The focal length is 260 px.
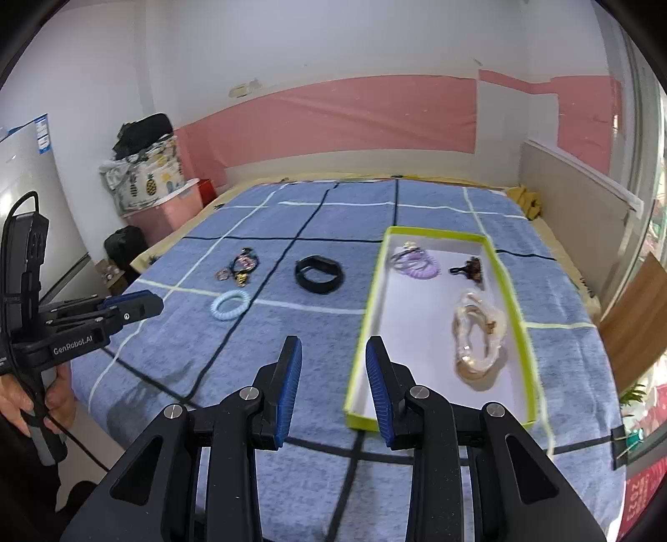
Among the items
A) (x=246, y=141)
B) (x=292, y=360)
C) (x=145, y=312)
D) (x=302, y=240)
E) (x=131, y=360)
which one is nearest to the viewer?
(x=292, y=360)

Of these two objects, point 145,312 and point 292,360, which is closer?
point 292,360

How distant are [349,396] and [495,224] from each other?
16.98 inches

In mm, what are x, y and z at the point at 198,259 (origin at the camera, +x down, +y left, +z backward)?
(-36, 242, -419)

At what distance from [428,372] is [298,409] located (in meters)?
0.118

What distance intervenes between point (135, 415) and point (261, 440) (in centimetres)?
23.3

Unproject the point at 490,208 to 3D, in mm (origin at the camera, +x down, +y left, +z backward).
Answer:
(-153, -341, -462)

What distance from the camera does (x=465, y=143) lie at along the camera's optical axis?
116.0 cm

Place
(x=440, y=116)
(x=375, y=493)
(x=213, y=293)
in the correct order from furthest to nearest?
1. (x=440, y=116)
2. (x=213, y=293)
3. (x=375, y=493)

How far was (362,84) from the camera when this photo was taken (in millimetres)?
1131

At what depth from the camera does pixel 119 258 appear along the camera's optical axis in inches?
46.98

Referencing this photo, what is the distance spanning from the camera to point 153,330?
0.924ft

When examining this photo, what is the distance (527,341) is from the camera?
21.1cm

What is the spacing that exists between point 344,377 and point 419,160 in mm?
1440

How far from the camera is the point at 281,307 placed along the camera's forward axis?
0.980ft

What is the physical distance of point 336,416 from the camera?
0.188 meters

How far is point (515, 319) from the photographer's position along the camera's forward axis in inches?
8.04

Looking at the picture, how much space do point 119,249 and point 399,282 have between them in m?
1.633

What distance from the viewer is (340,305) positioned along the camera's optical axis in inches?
11.50

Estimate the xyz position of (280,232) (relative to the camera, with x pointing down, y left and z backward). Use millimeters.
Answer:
(-86, 93, -457)

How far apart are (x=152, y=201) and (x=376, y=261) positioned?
4.746 feet

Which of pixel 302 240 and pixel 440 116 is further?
pixel 440 116

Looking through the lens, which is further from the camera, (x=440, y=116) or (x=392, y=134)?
(x=392, y=134)
